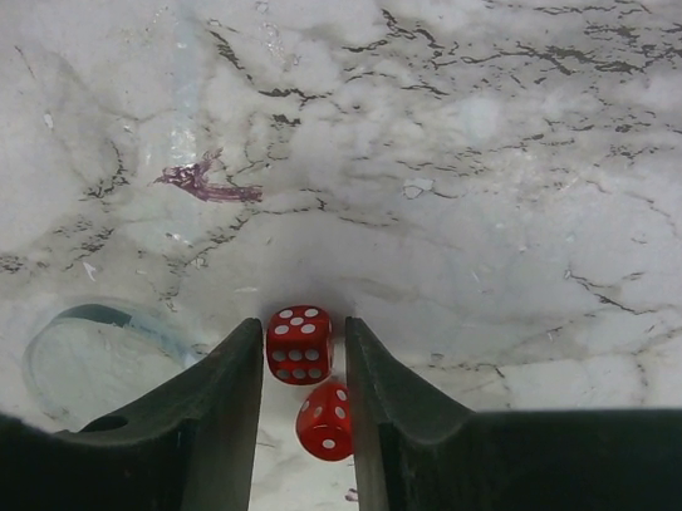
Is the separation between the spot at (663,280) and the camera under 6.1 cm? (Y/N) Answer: N
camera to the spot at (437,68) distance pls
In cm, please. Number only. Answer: 11.5
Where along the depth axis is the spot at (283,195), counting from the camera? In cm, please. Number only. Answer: 13.3
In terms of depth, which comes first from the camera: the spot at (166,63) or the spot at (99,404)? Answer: spot at (166,63)
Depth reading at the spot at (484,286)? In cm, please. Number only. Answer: 14.3
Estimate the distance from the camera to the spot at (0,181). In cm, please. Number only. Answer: 13.7
